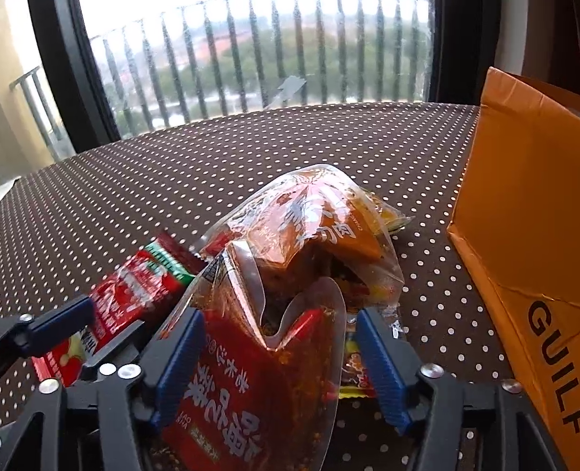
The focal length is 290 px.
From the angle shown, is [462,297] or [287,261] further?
[462,297]

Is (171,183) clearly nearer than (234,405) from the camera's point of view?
No

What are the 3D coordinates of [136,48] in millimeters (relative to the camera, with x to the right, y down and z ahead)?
(-293, -363, 423)

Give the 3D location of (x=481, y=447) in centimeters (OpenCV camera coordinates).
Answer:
(5.3, 5.8, 5.1)

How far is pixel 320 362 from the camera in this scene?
99mm

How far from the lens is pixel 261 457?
0.292ft

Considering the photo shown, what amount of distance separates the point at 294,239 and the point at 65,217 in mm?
261

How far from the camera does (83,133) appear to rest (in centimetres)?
43.4

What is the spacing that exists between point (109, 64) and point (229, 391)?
0.613 metres

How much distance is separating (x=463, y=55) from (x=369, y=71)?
211 mm

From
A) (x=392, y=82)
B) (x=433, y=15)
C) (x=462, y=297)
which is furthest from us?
(x=392, y=82)

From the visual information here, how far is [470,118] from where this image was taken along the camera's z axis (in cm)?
34.0

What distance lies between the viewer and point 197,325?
0.096m

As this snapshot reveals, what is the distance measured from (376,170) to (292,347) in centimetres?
18.8

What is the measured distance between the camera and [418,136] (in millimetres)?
291

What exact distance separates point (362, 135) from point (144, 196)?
0.228m

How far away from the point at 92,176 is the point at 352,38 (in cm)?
52.7

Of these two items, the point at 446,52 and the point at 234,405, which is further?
the point at 446,52

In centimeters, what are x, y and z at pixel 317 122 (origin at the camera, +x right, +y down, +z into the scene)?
(3.2, -13.4, 32.7)

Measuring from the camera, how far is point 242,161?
269mm

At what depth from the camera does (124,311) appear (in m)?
0.123

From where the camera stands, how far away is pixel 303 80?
0.548 meters

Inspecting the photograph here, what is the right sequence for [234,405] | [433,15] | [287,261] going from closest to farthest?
[234,405] < [287,261] < [433,15]
